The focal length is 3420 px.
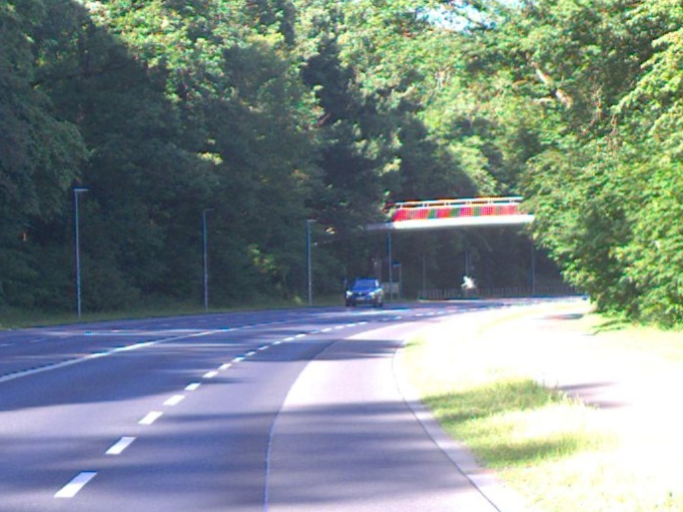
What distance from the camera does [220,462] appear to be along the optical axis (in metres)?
30.1

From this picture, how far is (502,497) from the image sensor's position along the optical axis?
84.6 feet

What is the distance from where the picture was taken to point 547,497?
83.7ft

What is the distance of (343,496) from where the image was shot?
25.7 m
